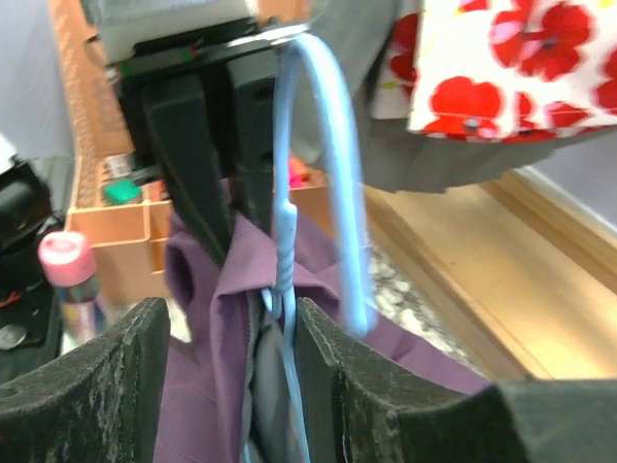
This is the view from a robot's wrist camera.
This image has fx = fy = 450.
[request] How far forward is the poppy-print cloth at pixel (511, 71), measured from the fingertips along where the gripper points? Tell me briefly.
[reply] Roughly 0.195 m.
[request] Does the end effector need a leftward or rightward shift to align with the poppy-print cloth? Tell me briefly.
[reply] My answer: right.
